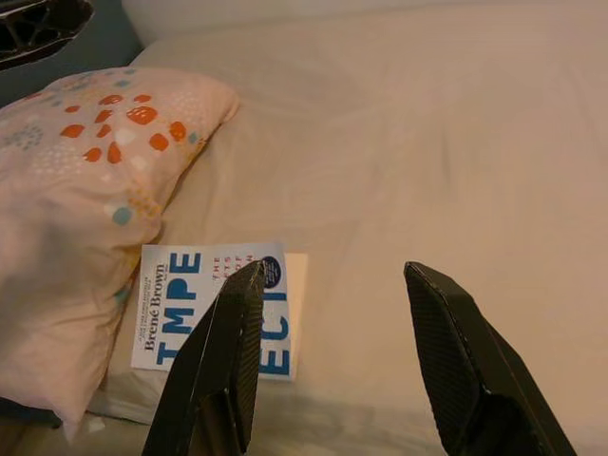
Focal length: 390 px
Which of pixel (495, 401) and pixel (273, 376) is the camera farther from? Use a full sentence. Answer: Comparing how far pixel (495, 401) and pixel (273, 376) are from the camera, the farther is pixel (273, 376).
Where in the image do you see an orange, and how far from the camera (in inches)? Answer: I can't tell, because I don't see any orange.
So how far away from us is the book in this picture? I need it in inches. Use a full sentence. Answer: The photo places the book at a depth of 17.4 inches.
